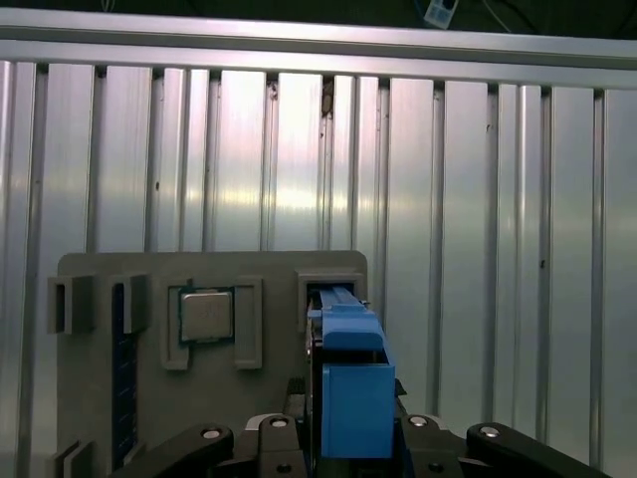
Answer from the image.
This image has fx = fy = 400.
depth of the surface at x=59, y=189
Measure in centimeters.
27.2 cm

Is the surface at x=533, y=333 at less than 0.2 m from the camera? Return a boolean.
False

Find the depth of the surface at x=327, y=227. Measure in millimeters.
279 mm

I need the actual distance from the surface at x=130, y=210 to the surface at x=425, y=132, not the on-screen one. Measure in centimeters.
21.5 cm

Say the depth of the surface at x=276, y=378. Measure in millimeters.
263 mm

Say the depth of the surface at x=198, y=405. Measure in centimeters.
26.1 cm

